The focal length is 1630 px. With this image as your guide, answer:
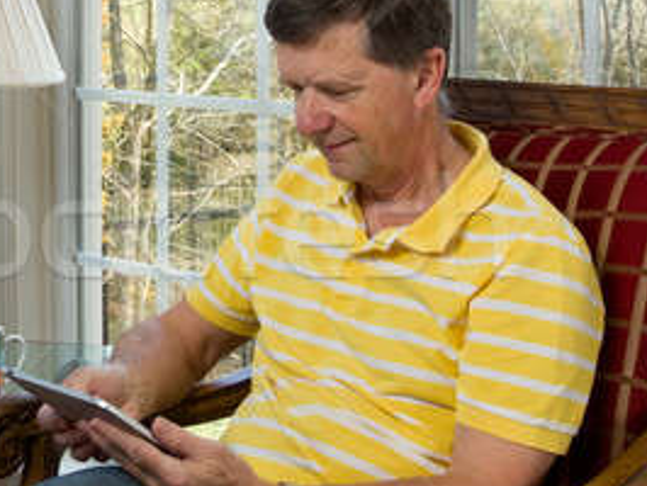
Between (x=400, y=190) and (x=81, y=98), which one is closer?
(x=400, y=190)

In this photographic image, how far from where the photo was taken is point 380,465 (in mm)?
1953

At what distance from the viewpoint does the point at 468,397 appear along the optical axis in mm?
1877

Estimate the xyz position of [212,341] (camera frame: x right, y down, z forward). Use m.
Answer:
(-0.16, 0.14, 2.29)

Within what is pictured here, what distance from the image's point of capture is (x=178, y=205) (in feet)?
10.3

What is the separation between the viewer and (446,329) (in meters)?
1.95

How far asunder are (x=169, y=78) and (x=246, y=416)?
1167 millimetres

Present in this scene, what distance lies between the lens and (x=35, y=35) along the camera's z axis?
8.83ft

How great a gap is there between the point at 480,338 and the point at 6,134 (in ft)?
5.54

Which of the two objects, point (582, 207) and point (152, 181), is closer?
point (582, 207)

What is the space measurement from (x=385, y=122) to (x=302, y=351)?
12.4 inches

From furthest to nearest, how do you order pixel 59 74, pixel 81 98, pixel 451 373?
pixel 81 98, pixel 59 74, pixel 451 373

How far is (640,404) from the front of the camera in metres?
2.06

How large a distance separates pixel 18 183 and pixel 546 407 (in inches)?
68.7

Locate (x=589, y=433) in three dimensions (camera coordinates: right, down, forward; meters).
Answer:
(0.33, 0.24, 2.09)

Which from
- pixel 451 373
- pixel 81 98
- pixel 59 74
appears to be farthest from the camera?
pixel 81 98

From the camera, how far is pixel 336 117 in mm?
1978

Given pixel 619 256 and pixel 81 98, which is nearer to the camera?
pixel 619 256

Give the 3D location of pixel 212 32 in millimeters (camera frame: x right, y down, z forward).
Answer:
(-207, -395, 3048)

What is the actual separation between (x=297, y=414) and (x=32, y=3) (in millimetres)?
1027

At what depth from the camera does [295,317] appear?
82.8 inches

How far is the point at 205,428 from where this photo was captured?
3.12 meters

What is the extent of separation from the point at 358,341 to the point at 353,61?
1.13 feet
